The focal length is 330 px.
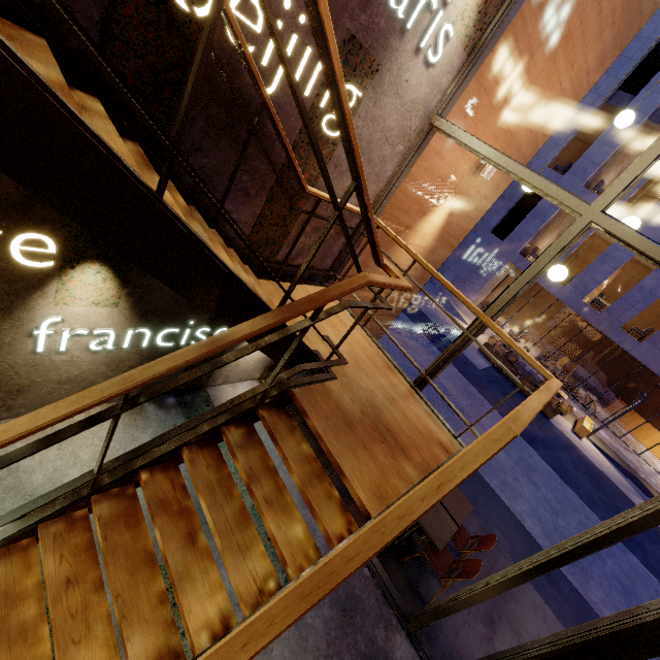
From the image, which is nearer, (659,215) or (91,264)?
(91,264)

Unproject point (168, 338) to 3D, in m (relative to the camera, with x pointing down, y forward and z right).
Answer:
(0.10, 3.93, -1.92)

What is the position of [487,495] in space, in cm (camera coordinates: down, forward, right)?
(386, 770, 367)

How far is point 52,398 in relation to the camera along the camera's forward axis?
142 inches

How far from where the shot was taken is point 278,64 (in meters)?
2.49

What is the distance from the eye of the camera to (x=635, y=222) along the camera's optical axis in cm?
400

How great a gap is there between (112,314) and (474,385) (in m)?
12.0

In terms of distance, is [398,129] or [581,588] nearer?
[398,129]

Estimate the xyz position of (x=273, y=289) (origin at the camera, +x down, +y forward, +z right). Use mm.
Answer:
(-467, 3785, -645)

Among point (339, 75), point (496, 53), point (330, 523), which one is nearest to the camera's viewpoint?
point (339, 75)

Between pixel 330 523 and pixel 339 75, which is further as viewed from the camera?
pixel 330 523

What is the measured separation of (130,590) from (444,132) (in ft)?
15.5

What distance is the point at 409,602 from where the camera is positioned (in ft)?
14.3

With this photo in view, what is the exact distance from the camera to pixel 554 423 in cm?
1399

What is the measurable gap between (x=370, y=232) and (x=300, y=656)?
4.15m

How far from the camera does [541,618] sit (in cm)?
536

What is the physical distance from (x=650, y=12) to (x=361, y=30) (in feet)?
16.5

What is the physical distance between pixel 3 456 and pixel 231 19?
8.88 ft

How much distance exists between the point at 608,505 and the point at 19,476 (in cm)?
1506

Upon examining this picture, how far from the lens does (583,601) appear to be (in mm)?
6789

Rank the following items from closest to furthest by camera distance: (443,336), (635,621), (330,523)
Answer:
1. (330,523)
2. (635,621)
3. (443,336)

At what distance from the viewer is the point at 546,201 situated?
1733 centimetres

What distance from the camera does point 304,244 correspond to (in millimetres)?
4074
